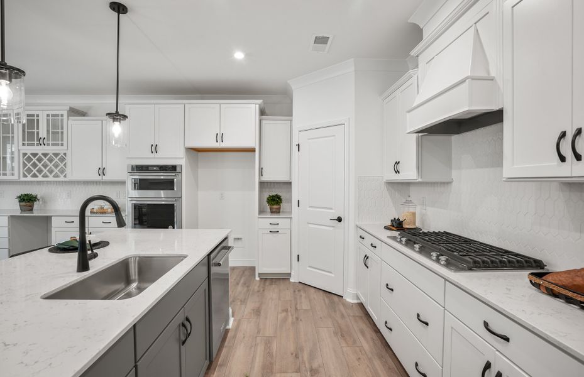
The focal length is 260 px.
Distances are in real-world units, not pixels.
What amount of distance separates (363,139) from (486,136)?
1.33 meters

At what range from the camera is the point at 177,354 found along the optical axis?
1335 millimetres

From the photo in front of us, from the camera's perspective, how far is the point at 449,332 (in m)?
1.33

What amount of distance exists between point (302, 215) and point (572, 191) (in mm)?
2563

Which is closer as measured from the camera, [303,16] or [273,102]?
[303,16]

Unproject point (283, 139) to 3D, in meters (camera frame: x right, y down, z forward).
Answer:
(-0.12, -0.73, 3.91)

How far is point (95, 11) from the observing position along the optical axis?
2.23 m

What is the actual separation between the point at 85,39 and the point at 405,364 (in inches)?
161

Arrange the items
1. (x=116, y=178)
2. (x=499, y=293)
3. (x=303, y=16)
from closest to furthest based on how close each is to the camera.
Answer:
1. (x=499, y=293)
2. (x=303, y=16)
3. (x=116, y=178)

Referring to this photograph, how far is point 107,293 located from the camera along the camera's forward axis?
149 centimetres

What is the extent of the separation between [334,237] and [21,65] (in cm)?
449

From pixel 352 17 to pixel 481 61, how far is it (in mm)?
1254

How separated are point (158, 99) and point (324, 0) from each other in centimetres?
329

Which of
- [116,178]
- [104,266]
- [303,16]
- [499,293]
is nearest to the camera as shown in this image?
[499,293]

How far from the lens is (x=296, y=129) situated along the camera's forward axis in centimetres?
356

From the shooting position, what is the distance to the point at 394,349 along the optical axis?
2.00 meters

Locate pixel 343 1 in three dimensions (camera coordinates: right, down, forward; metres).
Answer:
(0.41, -1.51, 2.10)

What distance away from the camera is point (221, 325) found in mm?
2186

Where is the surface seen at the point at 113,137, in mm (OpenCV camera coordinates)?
(-1444, -409, 2105)

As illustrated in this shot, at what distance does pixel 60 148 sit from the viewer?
3990mm

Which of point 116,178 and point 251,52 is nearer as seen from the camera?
point 251,52

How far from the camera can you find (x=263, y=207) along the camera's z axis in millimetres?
4254

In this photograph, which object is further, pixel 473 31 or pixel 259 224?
pixel 259 224
